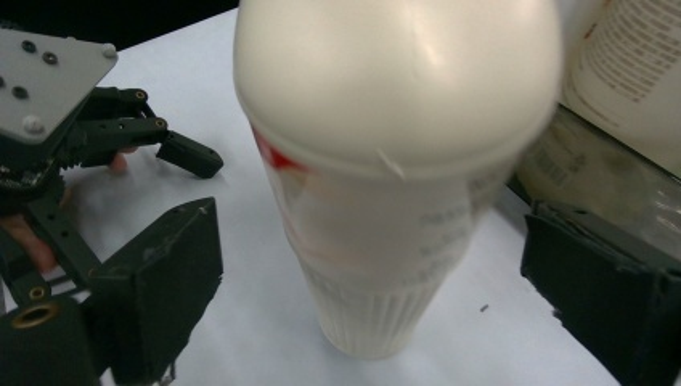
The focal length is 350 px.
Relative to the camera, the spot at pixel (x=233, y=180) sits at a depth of 255 millimeters.
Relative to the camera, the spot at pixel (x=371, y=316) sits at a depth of 135 millimeters.
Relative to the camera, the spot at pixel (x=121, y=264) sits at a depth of 61 millimeters.
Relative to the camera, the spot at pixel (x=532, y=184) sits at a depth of 218 millimeters.
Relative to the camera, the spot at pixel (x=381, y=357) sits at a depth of 182 millimeters.
